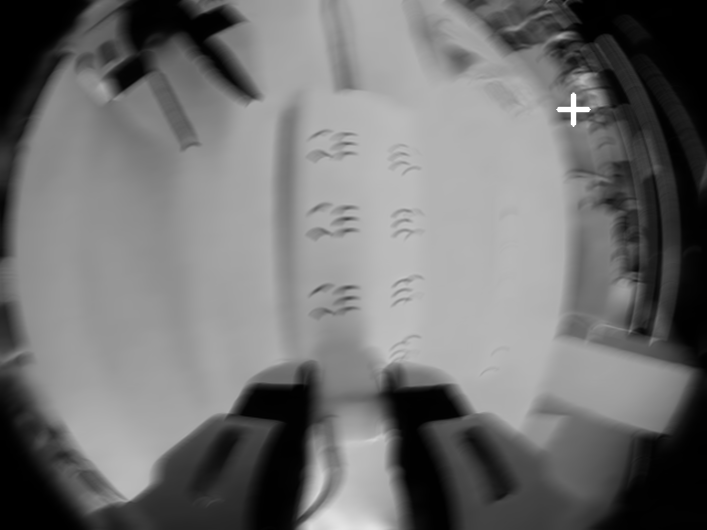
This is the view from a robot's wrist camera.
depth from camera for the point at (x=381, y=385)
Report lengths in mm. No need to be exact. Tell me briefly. Somewhere near 93 mm.
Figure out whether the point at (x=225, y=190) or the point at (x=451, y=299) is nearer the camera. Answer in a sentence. The nearer one is the point at (x=225, y=190).
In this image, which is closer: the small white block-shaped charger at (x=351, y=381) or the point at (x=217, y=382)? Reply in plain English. The small white block-shaped charger at (x=351, y=381), by the look of it.
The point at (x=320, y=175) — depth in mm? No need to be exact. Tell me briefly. 128 mm.
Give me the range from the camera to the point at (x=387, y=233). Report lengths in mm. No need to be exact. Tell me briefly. Estimated at 144 mm.
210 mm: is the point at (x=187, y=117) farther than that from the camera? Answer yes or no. no
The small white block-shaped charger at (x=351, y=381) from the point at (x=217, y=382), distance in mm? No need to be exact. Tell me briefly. Around 105 mm.
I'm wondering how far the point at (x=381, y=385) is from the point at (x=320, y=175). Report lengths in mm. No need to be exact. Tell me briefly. Roughly 115 mm.
